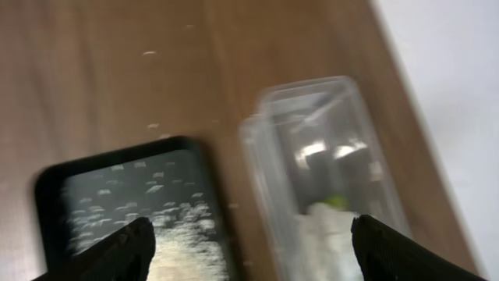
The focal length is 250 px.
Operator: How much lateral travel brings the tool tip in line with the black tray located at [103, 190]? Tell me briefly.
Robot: It comes to 18.7cm to the left.
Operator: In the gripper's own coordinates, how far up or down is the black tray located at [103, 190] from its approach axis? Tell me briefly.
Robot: It's 12.3cm down in the gripper's frame.
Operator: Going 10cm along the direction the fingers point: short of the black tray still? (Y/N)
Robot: Y.
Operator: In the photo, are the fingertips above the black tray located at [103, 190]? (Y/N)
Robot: N.
